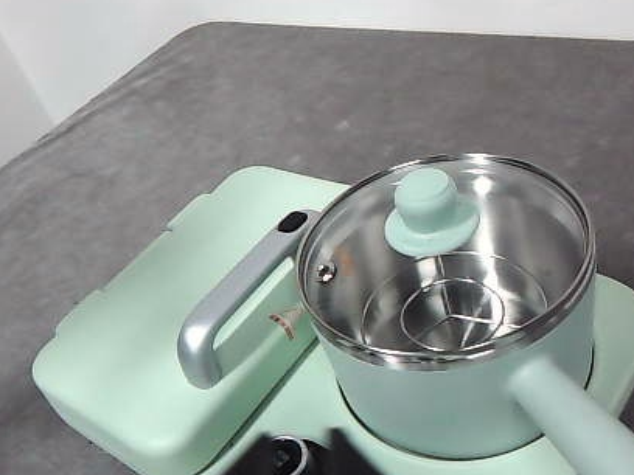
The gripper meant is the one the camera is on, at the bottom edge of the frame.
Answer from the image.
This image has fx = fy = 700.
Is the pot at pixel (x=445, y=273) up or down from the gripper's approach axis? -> Move the gripper down.
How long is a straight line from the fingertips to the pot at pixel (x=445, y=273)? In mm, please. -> Something like 299 mm.
